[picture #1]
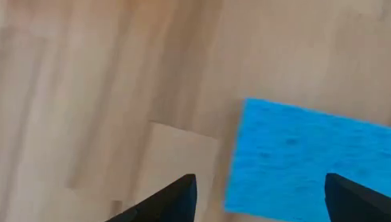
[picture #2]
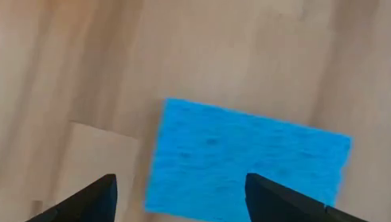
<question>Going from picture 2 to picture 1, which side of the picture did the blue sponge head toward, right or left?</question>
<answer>right</answer>
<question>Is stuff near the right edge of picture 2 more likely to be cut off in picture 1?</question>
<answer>yes</answer>
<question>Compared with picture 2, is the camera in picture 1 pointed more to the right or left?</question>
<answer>left</answer>
